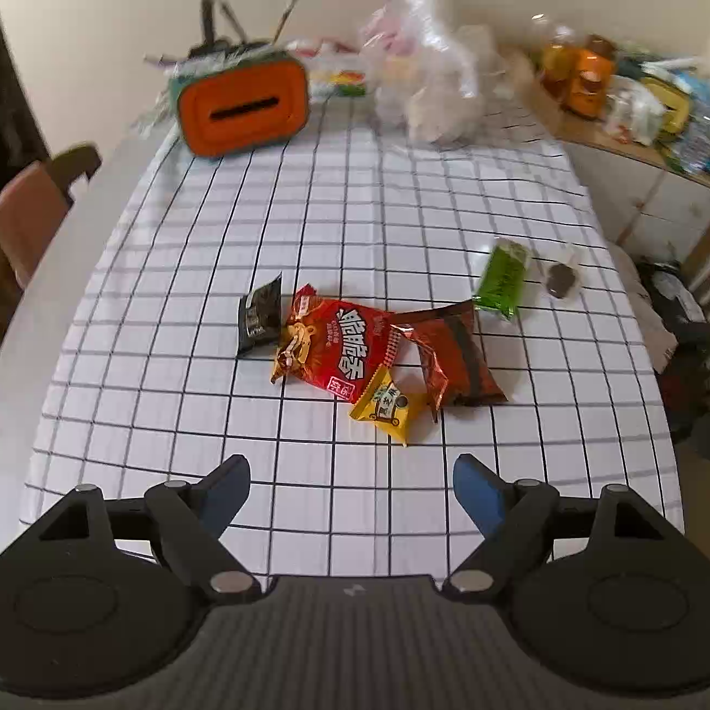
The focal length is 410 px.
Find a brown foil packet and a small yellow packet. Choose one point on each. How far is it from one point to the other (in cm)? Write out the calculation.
Brown foil packet: at (458, 376), depth ≈ 33.1 cm
Small yellow packet: at (382, 405), depth ≈ 33.4 cm
Difference across the image ≈ 6.7 cm
Depth difference = 33.4 − 33.1 = 0.3 cm
Distance = √(difference across the image² + depth difference²) = √(6.7² + 0.3²) = 6.7 cm
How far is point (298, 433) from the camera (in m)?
0.344
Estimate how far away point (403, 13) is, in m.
0.381
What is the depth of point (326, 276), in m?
0.428
